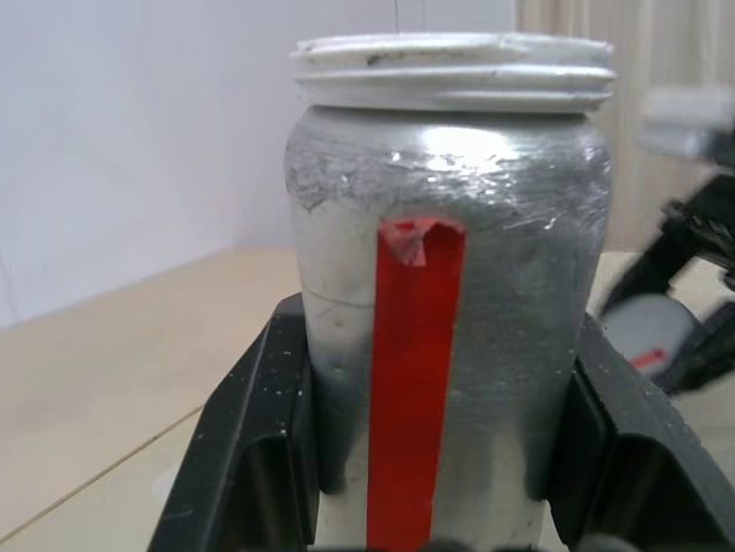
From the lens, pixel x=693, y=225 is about 18.7 centimetres away.
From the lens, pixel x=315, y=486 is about 7.1 centimetres away.
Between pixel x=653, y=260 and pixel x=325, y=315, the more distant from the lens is pixel x=653, y=260.
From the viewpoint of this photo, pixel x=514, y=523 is 7.3 centimetres away.
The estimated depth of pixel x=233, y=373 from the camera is 6.8 centimetres.
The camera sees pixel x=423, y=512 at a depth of 6.7 centimetres.
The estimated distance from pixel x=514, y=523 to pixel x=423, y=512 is 1.6 centimetres.
